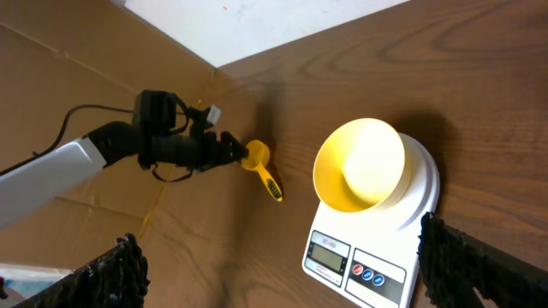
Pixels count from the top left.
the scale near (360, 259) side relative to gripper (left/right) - right
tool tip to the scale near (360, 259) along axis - 18 cm
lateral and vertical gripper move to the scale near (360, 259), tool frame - right 11 cm / down 19 cm
